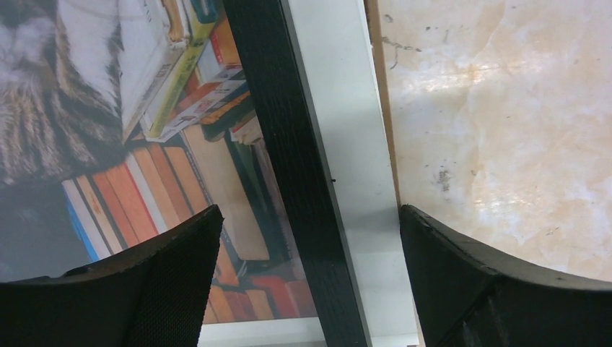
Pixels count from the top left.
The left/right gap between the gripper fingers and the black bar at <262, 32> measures 2 cm left.
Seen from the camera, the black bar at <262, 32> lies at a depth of 13 cm.
